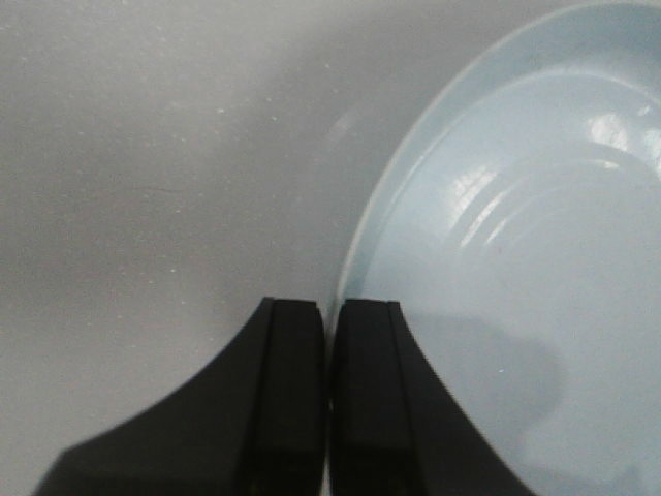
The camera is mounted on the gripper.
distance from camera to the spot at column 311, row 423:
7.6 centimetres.
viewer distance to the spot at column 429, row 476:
6.5 centimetres.
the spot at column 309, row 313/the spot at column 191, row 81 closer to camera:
The spot at column 309, row 313.
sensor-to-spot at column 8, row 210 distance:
14.5 centimetres.
